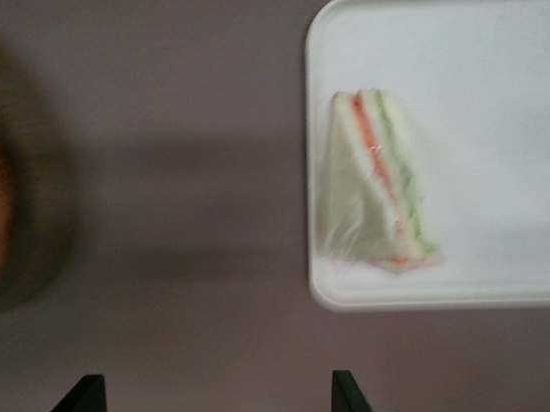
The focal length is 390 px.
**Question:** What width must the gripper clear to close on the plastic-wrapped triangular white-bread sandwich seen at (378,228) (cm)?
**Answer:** I'd say 7.8 cm.

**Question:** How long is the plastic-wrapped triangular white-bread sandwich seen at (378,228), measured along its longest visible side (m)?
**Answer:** Probably 0.168 m.

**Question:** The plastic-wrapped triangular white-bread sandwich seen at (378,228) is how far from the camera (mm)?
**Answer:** 357 mm from the camera.

